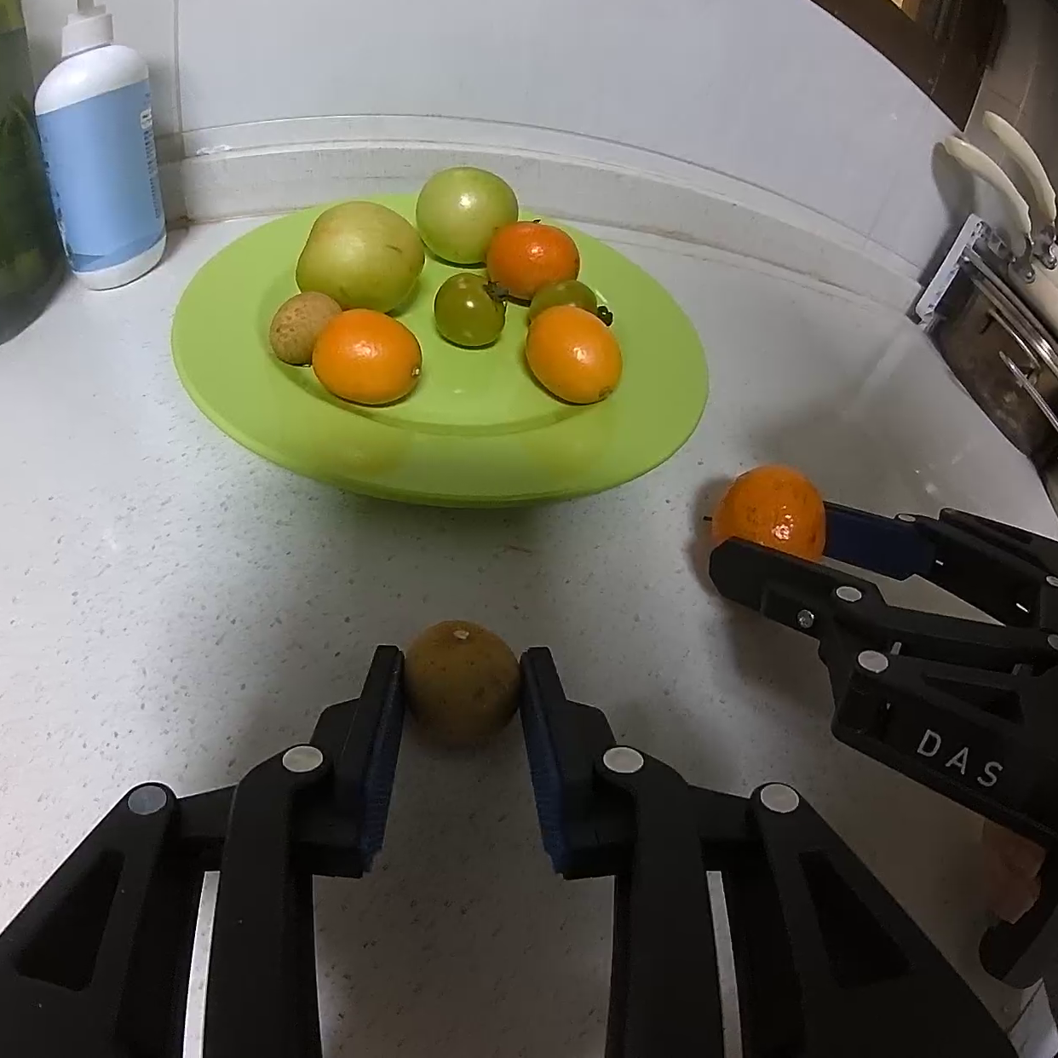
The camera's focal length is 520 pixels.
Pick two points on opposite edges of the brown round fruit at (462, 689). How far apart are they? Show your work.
Physical size ≈ 2.8 cm
Endpoints: (462, 620), (462, 747)
Size in the image = 747 - 620 = 127 px
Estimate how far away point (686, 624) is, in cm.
14.7
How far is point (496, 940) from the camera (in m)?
0.093
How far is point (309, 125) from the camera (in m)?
0.239
